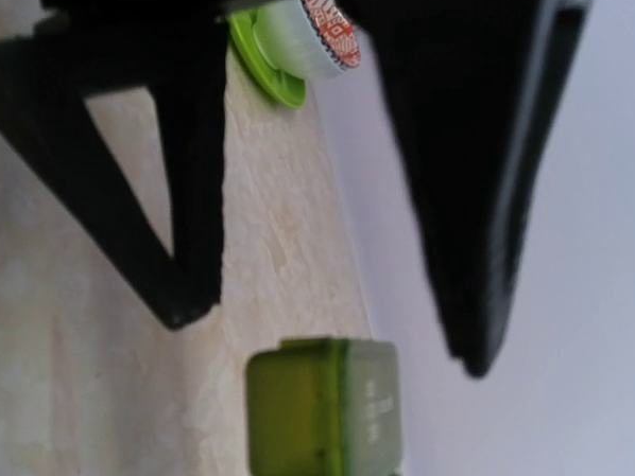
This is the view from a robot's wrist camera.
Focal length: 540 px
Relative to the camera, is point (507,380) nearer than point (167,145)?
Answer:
No.
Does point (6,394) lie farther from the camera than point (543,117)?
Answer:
Yes.
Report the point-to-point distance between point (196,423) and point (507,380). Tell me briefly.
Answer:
approx 377 mm
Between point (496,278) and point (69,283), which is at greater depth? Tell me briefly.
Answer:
I think point (69,283).
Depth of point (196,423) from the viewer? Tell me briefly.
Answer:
That's 263 mm.
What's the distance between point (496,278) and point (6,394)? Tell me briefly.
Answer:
Around 171 mm, point to point.
